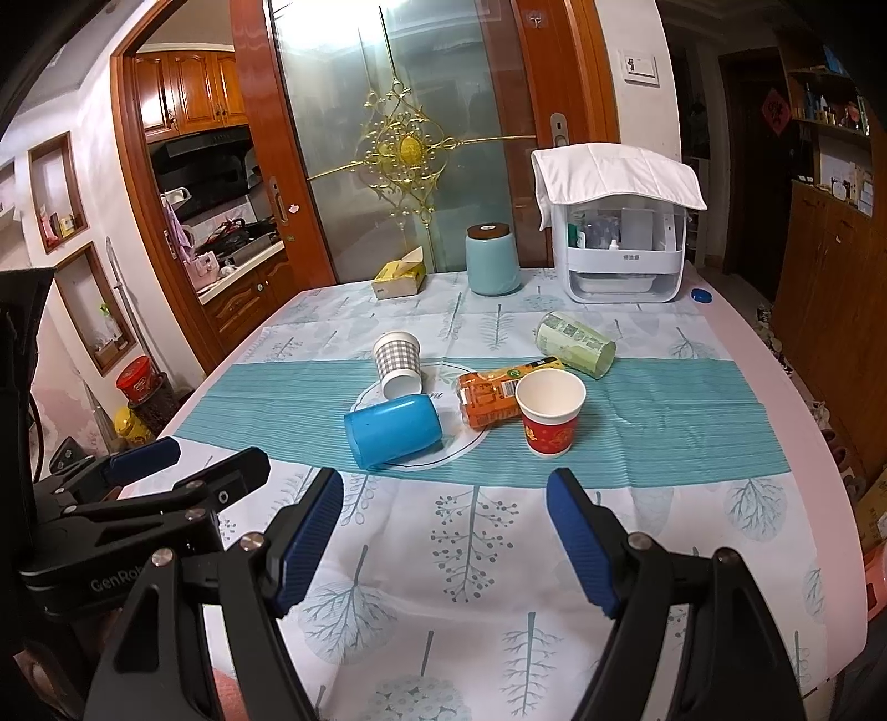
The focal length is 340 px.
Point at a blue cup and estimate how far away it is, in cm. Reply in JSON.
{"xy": [402, 426], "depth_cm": 36.2}
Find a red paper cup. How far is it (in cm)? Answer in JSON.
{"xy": [549, 396], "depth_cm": 32.7}
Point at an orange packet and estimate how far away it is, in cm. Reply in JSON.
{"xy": [488, 399], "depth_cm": 36.7}
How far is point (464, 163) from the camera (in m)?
0.68
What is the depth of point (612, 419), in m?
0.37
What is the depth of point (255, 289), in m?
1.58
